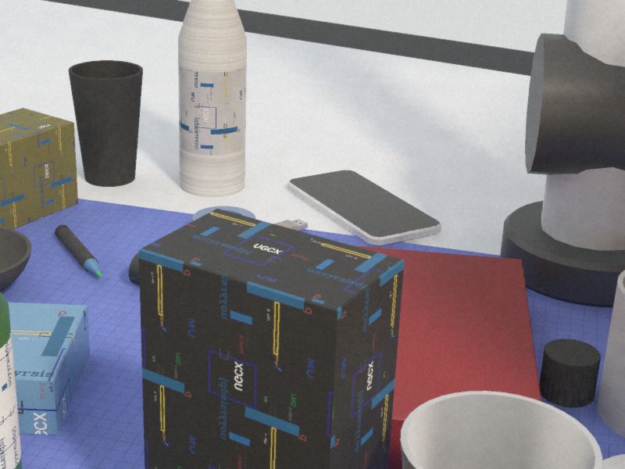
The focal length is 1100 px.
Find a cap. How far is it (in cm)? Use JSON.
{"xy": [569, 373], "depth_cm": 67.4}
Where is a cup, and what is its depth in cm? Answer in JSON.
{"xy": [107, 119], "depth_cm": 96.7}
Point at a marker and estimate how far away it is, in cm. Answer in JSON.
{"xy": [77, 249], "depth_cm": 84.5}
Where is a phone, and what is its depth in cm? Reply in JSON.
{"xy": [364, 207], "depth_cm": 95.3}
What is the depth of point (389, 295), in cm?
47.8
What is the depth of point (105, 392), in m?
0.680
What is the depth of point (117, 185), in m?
1.001
